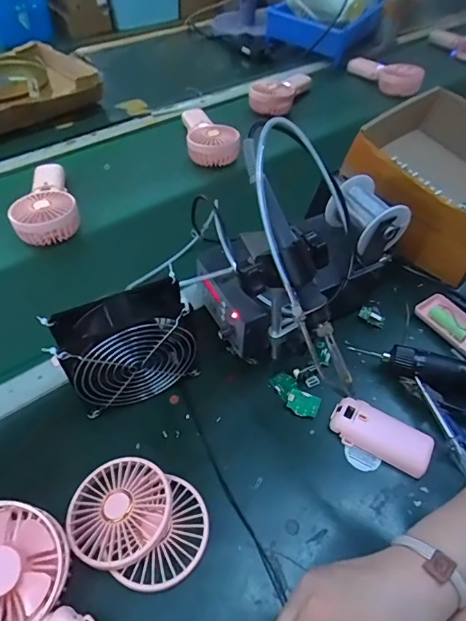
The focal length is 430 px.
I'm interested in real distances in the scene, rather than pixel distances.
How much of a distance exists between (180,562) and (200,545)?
20mm

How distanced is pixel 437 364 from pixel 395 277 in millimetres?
140

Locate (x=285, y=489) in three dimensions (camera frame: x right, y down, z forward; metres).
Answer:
(0.047, 0.162, 0.389)

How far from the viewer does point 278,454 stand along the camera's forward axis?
0.411m

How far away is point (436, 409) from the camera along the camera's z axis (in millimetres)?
428

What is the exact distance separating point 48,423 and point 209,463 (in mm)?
160

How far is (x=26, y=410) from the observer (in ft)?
1.356

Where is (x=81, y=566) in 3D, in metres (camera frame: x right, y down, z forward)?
(-0.119, 0.201, 0.337)

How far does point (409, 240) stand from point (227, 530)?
1.335 feet

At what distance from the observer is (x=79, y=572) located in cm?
33.5

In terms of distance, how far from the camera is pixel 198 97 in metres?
0.884

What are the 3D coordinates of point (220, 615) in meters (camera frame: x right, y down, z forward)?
(-0.010, 0.233, 0.328)

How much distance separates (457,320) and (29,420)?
47.5cm

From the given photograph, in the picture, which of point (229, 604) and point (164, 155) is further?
point (164, 155)

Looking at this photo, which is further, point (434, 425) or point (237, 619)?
point (434, 425)

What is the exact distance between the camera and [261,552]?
1.174 feet

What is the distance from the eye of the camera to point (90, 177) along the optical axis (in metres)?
0.721

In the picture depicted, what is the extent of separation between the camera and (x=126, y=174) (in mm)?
726

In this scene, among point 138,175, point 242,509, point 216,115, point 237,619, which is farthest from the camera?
point 216,115

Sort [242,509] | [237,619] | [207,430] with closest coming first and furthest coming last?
[237,619]
[242,509]
[207,430]

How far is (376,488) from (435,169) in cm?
56.0

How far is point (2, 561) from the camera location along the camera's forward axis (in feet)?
0.993

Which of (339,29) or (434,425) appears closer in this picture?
(434,425)
